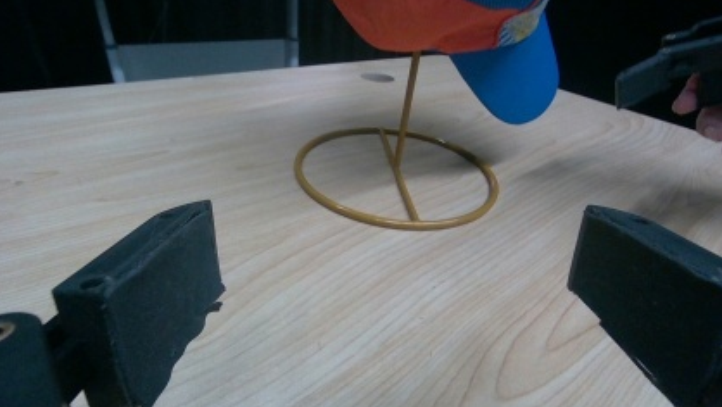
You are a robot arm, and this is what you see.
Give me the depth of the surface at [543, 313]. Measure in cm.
18.9 cm
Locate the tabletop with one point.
[168, 144]
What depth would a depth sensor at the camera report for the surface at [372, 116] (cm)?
40.9 cm
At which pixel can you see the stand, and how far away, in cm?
[399, 176], 28.9 cm
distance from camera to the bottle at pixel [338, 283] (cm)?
not in the image
